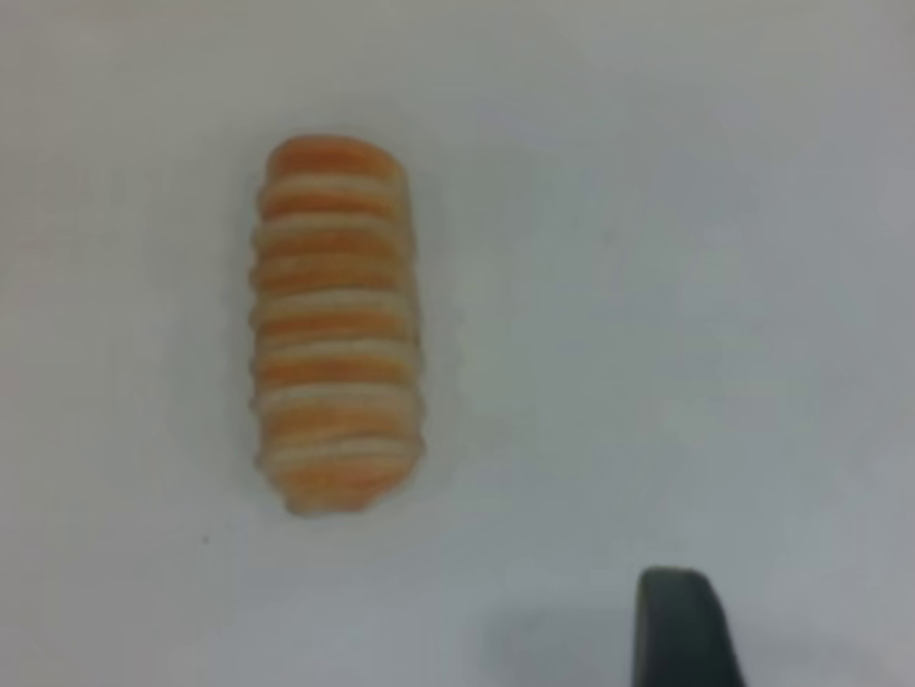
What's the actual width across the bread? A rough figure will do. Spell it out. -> Six centimetres.
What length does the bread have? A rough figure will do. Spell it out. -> Fourteen centimetres.
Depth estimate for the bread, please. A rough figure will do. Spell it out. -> Thirty-nine centimetres.
